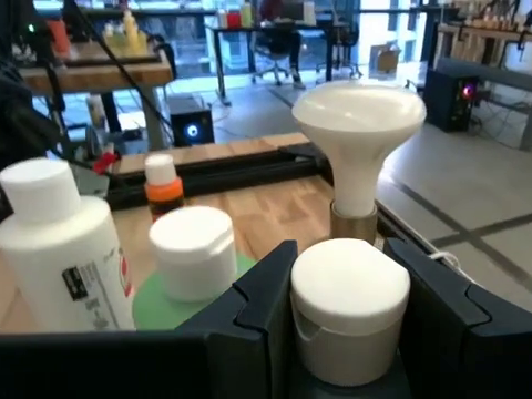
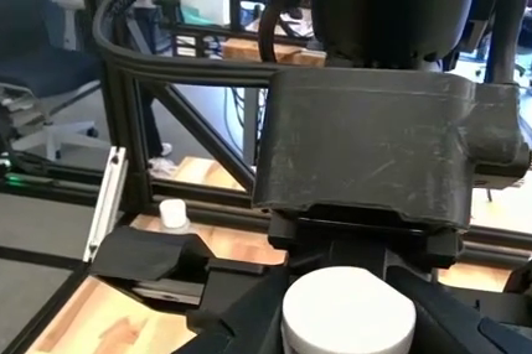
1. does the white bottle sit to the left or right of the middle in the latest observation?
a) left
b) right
b
